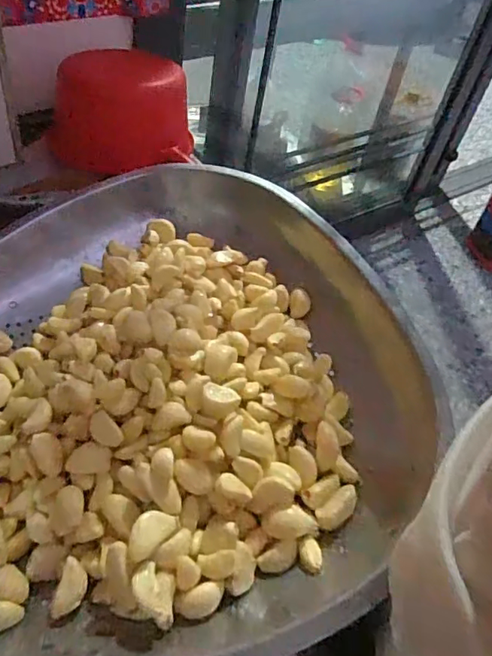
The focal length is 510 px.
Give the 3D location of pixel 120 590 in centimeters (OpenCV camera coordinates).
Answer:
(-7.6, 14.8, 32.7)

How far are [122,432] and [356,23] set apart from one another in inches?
57.77

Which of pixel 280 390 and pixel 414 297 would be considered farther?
pixel 414 297

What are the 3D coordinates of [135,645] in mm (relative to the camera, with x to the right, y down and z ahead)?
(-64, 168, 314)

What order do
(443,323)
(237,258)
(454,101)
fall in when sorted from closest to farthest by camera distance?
(237,258) < (443,323) < (454,101)

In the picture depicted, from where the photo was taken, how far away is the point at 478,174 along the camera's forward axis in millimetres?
2049

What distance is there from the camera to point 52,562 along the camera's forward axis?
34.7 cm

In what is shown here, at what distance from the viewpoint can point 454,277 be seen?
1.66 meters

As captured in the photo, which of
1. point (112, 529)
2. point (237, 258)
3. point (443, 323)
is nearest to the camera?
point (112, 529)

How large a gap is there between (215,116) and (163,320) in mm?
1528

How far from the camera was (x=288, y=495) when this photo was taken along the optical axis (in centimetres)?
35.6

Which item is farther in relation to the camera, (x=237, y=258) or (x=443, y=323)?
(x=443, y=323)

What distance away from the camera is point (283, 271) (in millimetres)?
495

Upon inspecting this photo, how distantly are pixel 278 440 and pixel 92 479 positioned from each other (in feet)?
0.44

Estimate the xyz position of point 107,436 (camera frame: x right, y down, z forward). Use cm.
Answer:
(-9.8, 7.1, 36.9)

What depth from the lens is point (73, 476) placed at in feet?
1.19

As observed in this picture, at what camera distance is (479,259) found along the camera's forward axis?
67.82 inches

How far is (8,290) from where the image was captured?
45.1 cm

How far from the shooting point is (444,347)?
59.00 inches

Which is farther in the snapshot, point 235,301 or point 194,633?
point 235,301

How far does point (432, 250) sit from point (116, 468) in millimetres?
1582

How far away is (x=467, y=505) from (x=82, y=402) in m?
0.24

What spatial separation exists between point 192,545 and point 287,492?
0.07m
